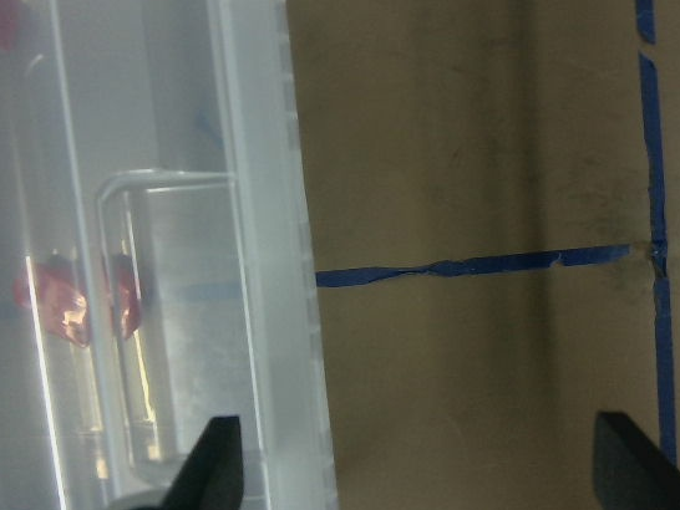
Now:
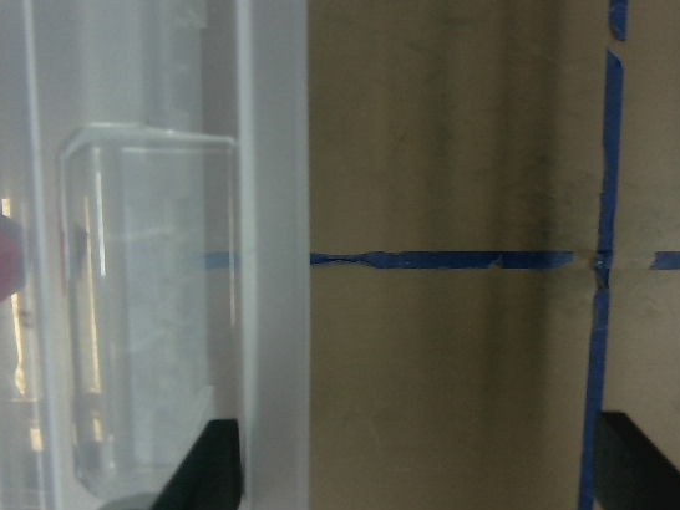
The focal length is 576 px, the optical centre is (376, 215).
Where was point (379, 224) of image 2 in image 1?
[442, 236]
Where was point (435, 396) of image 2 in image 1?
[511, 394]
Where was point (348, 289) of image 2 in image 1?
[419, 299]
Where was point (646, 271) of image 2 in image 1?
out of view
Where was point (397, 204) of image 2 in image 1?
[458, 216]
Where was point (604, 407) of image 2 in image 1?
[674, 391]
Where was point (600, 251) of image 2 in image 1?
[655, 242]
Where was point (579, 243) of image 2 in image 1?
[634, 235]
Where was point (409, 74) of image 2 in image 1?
[457, 95]
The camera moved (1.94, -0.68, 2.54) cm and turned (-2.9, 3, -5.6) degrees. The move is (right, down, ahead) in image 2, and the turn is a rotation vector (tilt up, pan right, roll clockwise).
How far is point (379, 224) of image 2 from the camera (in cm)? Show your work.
Same point in image 1: (442, 236)
Lens distortion: small
Corrected for the turn = (442, 236) rotated by (2.9, -3, 5.6) degrees = (411, 212)
Parallax in x = 411 − 379 = 32 px
Pixels from centre = 411 − 376 = 35 px
Depth = (focal length × move right − pixels from centre × move ahead) / parallax = (576 × 1.94 − 35 × 2.54) / 32 = (1117.44 − 88.9) / 32 = 1028.54 / 32 = 32.1 cm
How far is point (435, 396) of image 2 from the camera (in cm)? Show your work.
Same point in image 1: (511, 394)
Lens distortion: small
Corrected for the turn = (511, 394) rotated by (2.9, -3, 5.6) degrees = (462, 371)
Parallax in x = 462 − 435 = 27 px
Pixels from centre = 462 − 376 = 86 px
Depth = (focal length × move right − pixels from centre × move ahead) / parallax = (576 × 1.94 − 86 × 2.54) / 27 = (1117.44 − 218.44) / 27 = 899 / 27 = 33.3 cm
